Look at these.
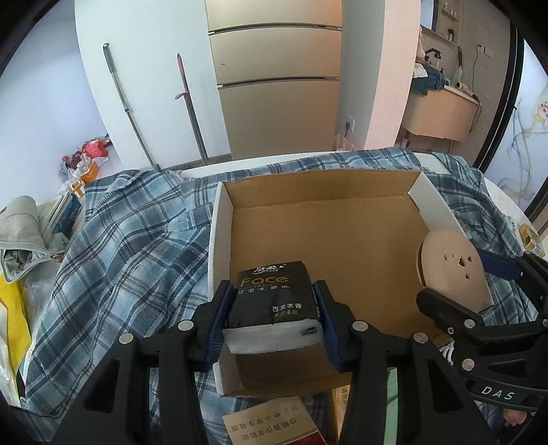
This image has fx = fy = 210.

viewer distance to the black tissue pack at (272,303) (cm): 9.9
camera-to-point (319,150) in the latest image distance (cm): 101.6
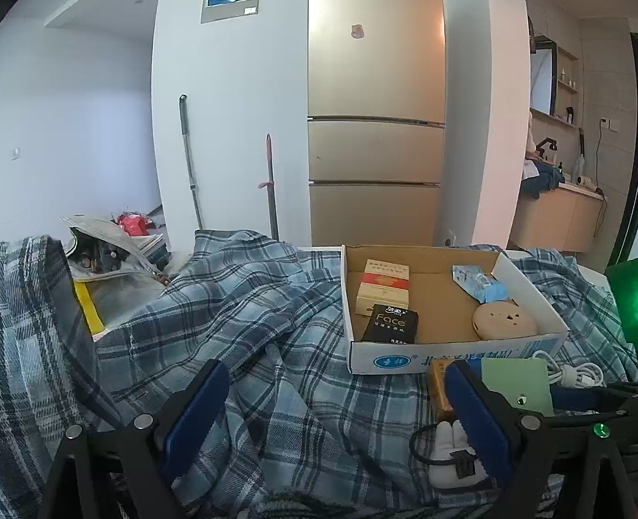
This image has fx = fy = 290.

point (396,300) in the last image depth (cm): 28.9
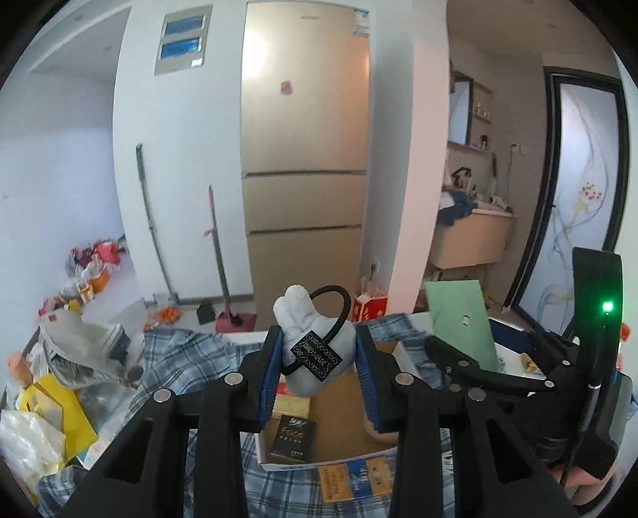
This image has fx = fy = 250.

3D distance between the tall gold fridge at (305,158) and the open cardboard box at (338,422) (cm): 89.5
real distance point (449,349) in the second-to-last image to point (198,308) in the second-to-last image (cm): 24.0
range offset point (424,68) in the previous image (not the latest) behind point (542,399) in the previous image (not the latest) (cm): 68.3
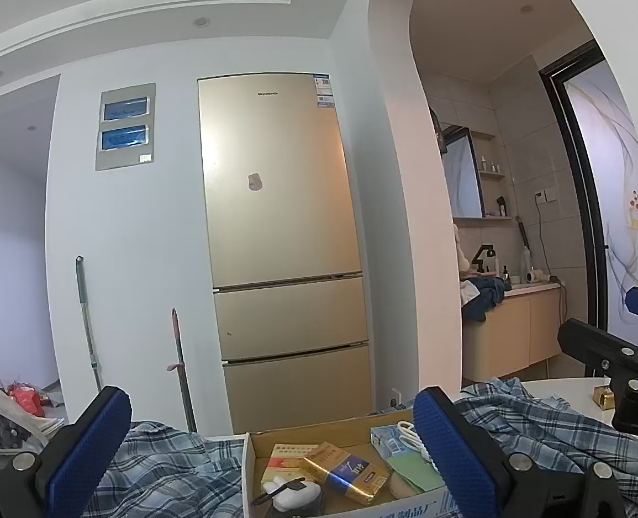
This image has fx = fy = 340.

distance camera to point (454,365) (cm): 137.3
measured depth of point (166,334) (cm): 148.6
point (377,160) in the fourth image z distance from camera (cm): 155.9
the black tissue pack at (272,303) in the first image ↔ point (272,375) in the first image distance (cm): 7.7
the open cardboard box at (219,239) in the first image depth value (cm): 16.4
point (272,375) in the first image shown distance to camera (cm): 12.9
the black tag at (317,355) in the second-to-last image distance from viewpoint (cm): 10.1
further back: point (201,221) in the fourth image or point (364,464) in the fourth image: point (201,221) in the fourth image
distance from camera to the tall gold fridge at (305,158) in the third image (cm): 90.5
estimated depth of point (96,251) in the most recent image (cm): 142.6
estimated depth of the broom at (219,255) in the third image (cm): 120.2
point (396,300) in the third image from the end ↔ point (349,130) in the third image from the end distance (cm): 84.4
